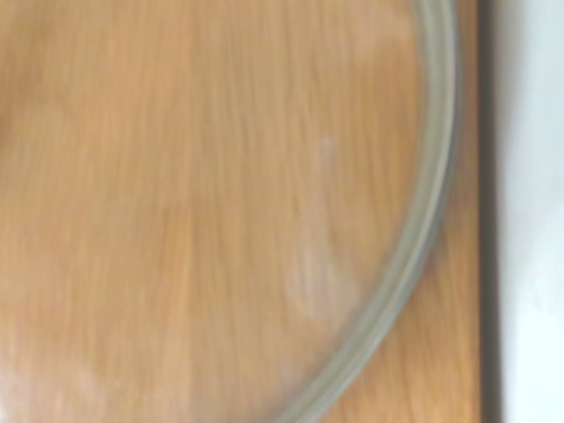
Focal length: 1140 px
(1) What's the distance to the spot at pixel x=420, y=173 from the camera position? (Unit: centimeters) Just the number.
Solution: 20.5
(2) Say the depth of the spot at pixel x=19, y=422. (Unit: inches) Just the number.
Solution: 7.9
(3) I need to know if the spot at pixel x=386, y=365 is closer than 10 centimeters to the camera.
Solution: Nope
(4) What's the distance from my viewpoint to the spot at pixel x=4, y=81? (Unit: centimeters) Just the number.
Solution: 20.7
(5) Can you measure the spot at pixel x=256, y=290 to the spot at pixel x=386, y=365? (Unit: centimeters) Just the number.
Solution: 2.7
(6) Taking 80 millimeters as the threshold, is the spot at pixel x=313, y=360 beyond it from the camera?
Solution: Yep
